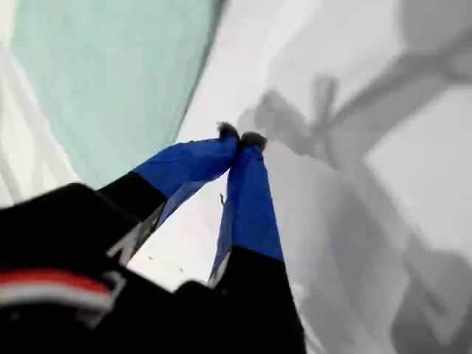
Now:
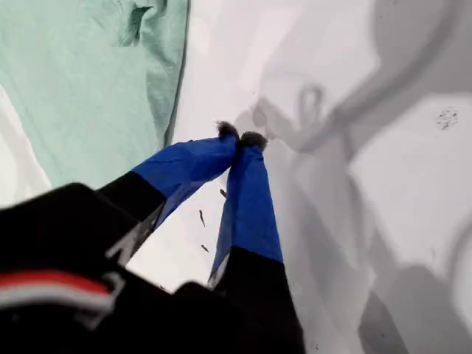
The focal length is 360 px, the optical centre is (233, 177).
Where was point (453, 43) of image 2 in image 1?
out of view
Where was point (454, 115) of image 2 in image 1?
out of view
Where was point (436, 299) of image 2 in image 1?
out of view
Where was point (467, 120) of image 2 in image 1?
out of view
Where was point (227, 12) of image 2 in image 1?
out of view
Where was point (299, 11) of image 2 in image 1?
out of view
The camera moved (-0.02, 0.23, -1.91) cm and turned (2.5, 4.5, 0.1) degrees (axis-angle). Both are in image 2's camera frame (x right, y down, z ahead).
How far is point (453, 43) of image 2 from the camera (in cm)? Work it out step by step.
Match in image 1: out of view, so can't triangulate
Depth ≈ 12.1 cm
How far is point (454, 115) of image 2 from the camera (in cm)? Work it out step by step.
Match in image 1: out of view, so can't triangulate
Depth ≈ 12.9 cm
